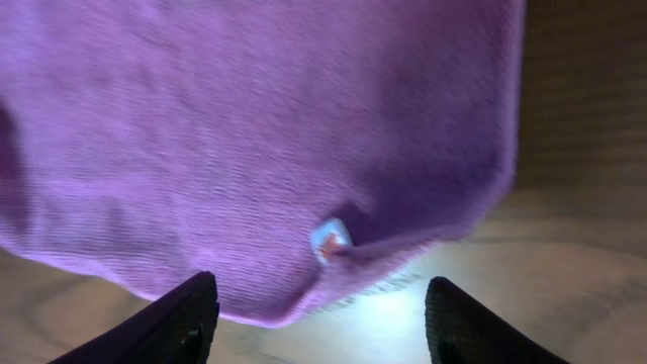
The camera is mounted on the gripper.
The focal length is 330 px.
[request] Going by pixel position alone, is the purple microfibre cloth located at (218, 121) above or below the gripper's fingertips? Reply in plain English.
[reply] The purple microfibre cloth located at (218, 121) appears above the gripper's fingertips in the photo.
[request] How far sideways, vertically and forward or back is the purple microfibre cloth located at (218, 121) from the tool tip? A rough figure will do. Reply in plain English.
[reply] Looks like 2 inches to the left, 1 inch up and 3 inches forward.
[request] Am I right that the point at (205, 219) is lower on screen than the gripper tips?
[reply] No.
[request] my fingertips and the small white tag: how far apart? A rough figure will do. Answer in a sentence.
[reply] It's 2 inches.
